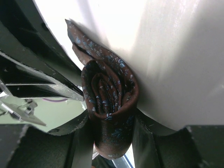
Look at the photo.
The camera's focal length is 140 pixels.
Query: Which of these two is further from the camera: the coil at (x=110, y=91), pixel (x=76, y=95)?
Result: pixel (x=76, y=95)
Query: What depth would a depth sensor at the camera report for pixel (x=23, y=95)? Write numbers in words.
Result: seventeen centimetres
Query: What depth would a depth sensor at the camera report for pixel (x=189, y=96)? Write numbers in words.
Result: nine centimetres
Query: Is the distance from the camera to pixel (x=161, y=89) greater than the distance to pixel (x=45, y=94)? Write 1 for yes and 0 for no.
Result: 0
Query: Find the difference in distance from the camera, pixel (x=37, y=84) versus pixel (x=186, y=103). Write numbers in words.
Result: seven centimetres
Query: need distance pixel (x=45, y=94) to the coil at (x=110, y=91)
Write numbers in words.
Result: nine centimetres
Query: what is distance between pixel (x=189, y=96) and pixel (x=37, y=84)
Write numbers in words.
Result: fifteen centimetres
